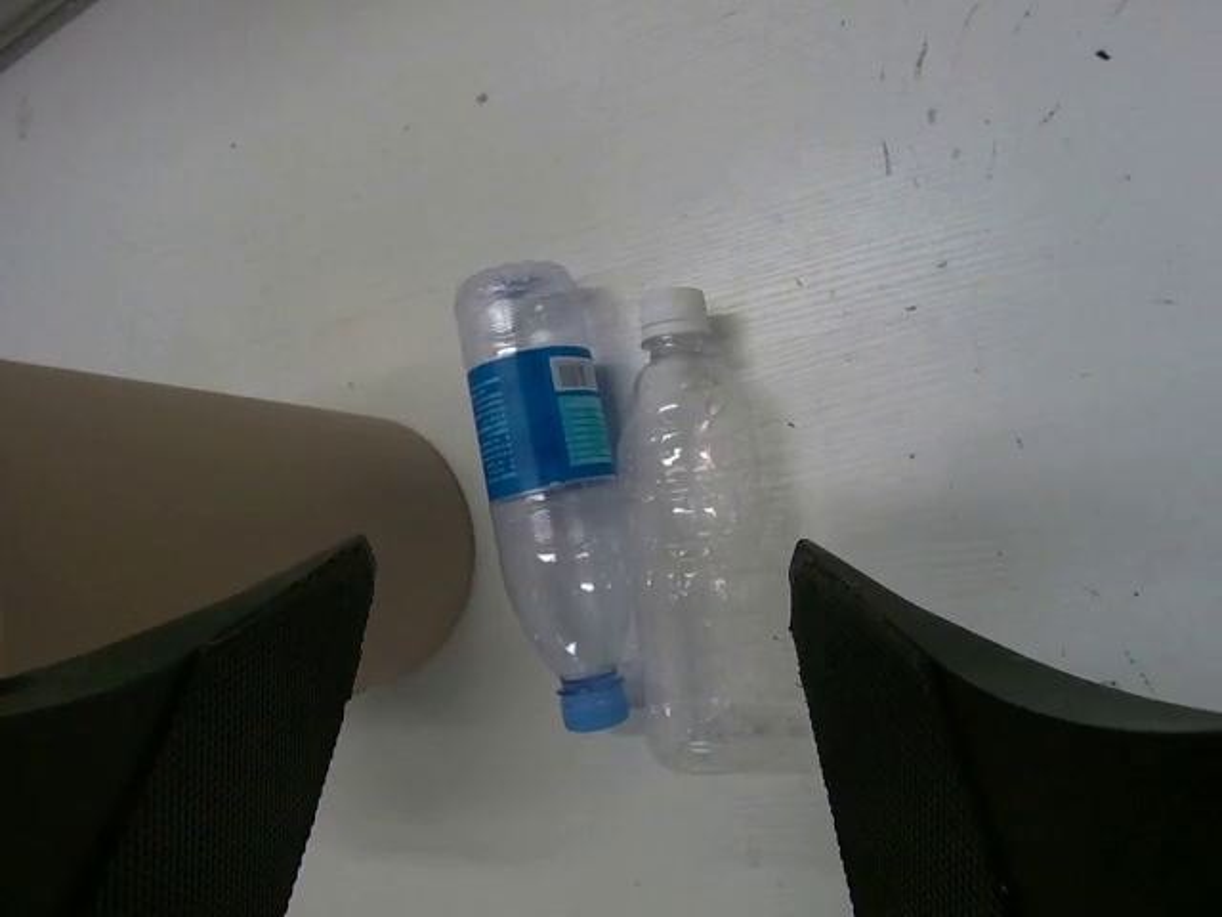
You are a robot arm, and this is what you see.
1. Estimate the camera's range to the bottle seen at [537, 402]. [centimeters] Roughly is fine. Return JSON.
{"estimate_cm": 35}
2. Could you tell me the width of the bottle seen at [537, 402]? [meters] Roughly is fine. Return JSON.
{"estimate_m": 0.06}
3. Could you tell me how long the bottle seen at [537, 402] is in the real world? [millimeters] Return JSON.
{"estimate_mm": 226}
